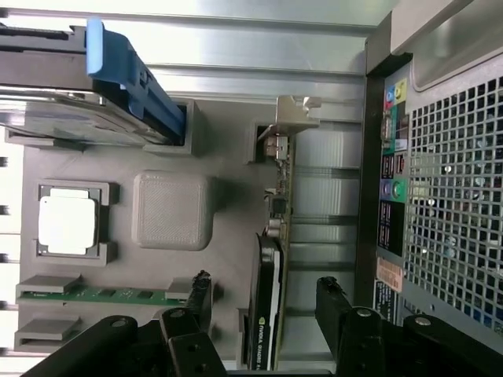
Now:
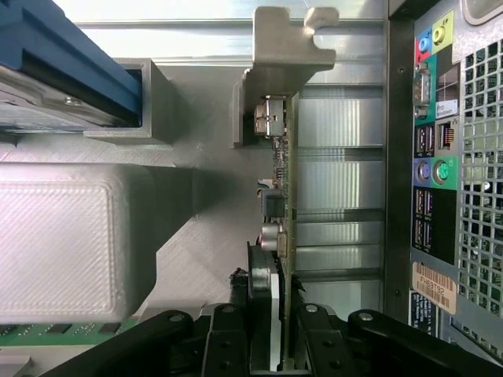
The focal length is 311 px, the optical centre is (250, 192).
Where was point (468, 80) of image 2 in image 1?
[413, 127]
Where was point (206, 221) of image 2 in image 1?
[221, 218]
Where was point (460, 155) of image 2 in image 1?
[407, 178]
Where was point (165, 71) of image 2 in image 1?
[199, 105]
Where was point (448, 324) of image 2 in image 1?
[402, 306]
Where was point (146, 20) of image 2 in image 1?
[186, 65]
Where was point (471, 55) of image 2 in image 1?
[415, 110]
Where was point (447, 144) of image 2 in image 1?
[401, 170]
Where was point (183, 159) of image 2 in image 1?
[209, 170]
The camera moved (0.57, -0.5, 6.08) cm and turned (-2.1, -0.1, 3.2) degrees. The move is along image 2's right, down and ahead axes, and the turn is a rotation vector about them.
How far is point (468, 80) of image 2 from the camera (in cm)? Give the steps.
In image 1: (413, 127)
Lens distortion: small
Corrected for the turn = (413, 127) rotated by (2.1, 0.1, -3.2) degrees = (411, 106)
Disparity in x = 411 - 468 = -57 px
Pixels from centre = 411 - 250 = 161 px
Depth = (focal length × move right - pixels from centre × move ahead) / disparity = (311 × 0.57 - 161 × 6.08) / (-57) = (177.27 - 978.88) / (-57) = -801.61 / (-57) = 14.1 cm
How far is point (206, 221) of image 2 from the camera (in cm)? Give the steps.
In image 1: (221, 218)
Lens distortion: small
Corrected for the turn = (221, 218) rotated by (2.1, 0.1, -3.2) degrees = (223, 208)
Disparity in x = 223 - 206 = 17 px
Pixels from centre = 223 - 250 = -27 px
Depth = (focal length × move right - pixels from centre × move ahead) / disparity = (311 × 0.57 - (-27) × 6.08) / 17 = (177.27 - (-164.16)) / 17 = 341.43 / 17 = 20.1 cm
